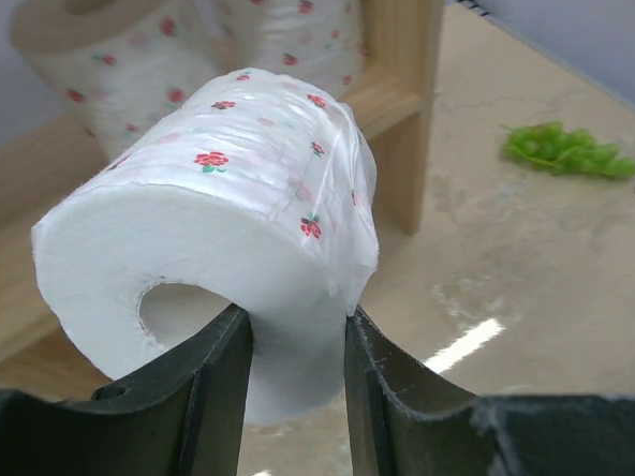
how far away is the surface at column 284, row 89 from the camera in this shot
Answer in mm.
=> That's 164 millimetres.
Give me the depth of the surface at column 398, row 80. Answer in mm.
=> Looks like 336 millimetres.
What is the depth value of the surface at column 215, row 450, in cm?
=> I'd estimate 8.7 centimetres.
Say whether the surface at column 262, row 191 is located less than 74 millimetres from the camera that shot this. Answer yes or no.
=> No.
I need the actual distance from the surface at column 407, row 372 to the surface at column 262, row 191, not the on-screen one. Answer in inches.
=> They're about 2.3 inches apart.
